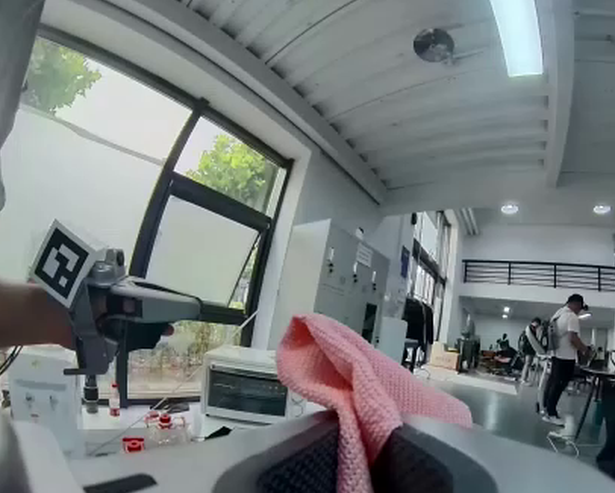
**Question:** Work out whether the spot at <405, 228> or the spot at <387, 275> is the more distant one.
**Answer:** That would be the spot at <405, 228>.

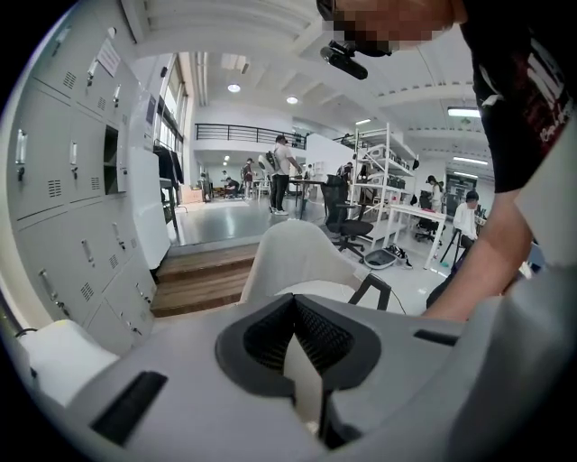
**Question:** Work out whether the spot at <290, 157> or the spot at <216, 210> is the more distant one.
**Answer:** That would be the spot at <216, 210>.

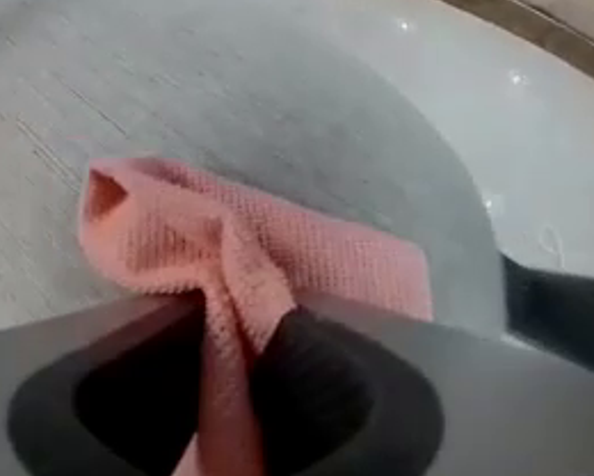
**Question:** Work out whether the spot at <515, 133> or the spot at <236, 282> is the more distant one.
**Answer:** That would be the spot at <515, 133>.

